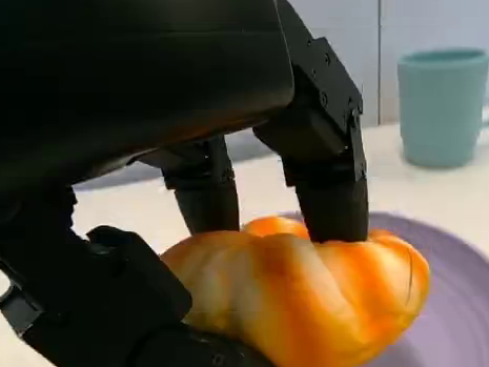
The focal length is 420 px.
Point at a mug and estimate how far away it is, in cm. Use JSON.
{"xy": [443, 83], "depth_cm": 33.1}
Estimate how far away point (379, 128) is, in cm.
47.6
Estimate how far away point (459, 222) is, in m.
0.301
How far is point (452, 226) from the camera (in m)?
0.298
